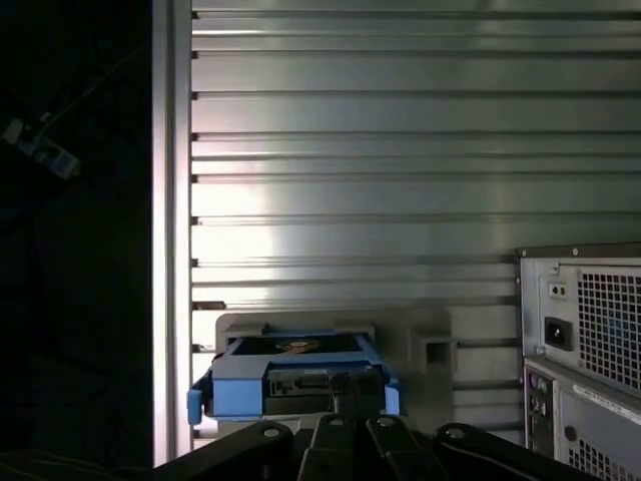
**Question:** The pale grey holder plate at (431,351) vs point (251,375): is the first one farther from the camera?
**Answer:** Yes

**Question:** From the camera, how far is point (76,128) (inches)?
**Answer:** Around 47 in

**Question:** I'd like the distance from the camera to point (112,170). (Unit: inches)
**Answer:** Around 47 in

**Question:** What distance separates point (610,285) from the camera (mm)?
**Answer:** Around 272 mm

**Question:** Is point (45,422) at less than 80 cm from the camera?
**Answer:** No

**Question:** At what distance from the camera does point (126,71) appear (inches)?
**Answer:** Around 47 in

